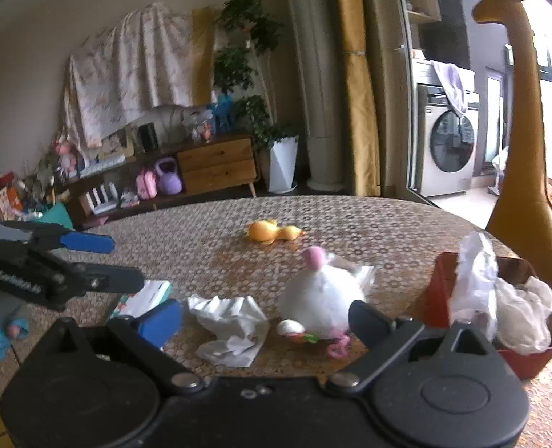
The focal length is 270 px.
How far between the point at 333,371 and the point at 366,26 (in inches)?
69.01

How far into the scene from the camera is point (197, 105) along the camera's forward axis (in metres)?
1.719

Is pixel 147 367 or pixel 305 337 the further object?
pixel 305 337

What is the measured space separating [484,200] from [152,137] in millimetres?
2627

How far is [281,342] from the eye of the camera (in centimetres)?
32.1

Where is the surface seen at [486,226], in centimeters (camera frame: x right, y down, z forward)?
(70.7, -0.4, 70.1)

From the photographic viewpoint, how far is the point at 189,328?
1.167 feet

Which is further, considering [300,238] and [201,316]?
[300,238]

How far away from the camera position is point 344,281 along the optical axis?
303 mm

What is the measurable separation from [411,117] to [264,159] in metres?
1.008

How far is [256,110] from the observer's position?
5.718 feet

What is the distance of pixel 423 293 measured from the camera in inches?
14.11

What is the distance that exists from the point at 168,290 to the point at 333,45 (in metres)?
1.660

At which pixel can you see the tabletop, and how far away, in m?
[206,253], 0.527 m

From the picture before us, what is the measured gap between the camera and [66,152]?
1621 mm

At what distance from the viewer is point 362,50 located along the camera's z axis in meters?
1.301

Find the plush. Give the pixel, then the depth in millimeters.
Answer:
(319,297), 287 millimeters

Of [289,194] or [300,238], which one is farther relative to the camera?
[289,194]

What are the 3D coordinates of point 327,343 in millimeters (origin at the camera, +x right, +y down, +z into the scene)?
(66, 149, 309)
